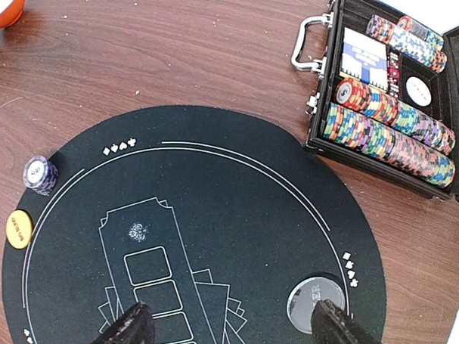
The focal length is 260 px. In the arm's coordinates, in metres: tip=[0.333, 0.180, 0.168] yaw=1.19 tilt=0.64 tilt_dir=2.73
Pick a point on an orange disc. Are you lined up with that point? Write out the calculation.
Orange disc: at (18, 228)
Spot straight below the gripper: (229, 270)
Error right in the picture ≈ -0.263 m
Error up in the picture ≈ 0.033 m
Picture right, in the arm's axes = (cos(yaw), sin(yaw)) = (cos(1.19), sin(1.19)) = (0.372, 0.928)
Picture up, in the arm's axes = (-sin(yaw), cos(yaw)) = (-0.928, 0.372)
Move = error right × picture right + error up × picture up = -0.263 × (0.372, 0.928) + 0.033 × (-0.928, 0.372) = (-0.128, -0.232) m
New position = tip + move = (0.333, 0.180) + (-0.128, -0.232) = (0.205, -0.052) m
Length of the move = √((-0.128)² + (-0.232)²) = 0.265 m
Lined up (within 0.02 m)? 0.265 ≥ 0.02, so no
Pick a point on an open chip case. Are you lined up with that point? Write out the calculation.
Open chip case: at (392, 99)
Spot straight below the gripper: (229, 270)
Error right in the picture ≈ 0.188 m
Error up in the picture ≈ 0.172 m
Picture right, in the arm's axes = (cos(yaw), sin(yaw)) = (cos(1.19), sin(1.19)) = (0.372, 0.928)
Picture up, in the arm's axes = (-sin(yaw), cos(yaw)) = (-0.928, 0.372)
Move = error right × picture right + error up × picture up = 0.188 × (0.372, 0.928) + 0.172 × (-0.928, 0.372) = (-0.090, 0.238) m
New position = tip + move = (0.333, 0.180) + (-0.090, 0.238) = (0.243, 0.418) m
Length of the move = √((-0.090)² + 0.238²) = 0.254 m
Lined up (within 0.02 m)? 0.254 ≥ 0.02, so no
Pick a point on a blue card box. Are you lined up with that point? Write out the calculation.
Blue card box: at (361, 61)
Spot straight below the gripper: (229, 270)
Error right in the picture ≈ 0.171 m
Error up in the picture ≈ 0.234 m
Picture right, in the arm's axes = (cos(yaw), sin(yaw)) = (cos(1.19), sin(1.19)) = (0.372, 0.928)
Picture up, in the arm's axes = (-sin(yaw), cos(yaw)) = (-0.928, 0.372)
Move = error right × picture right + error up × picture up = 0.171 × (0.372, 0.928) + 0.234 × (-0.928, 0.372) = (-0.154, 0.246) m
New position = tip + move = (0.333, 0.180) + (-0.154, 0.246) = (0.179, 0.426) m
Length of the move = √((-0.154)² + 0.246²) = 0.290 m
Lined up (within 0.02 m)? 0.290 ≥ 0.02, so no
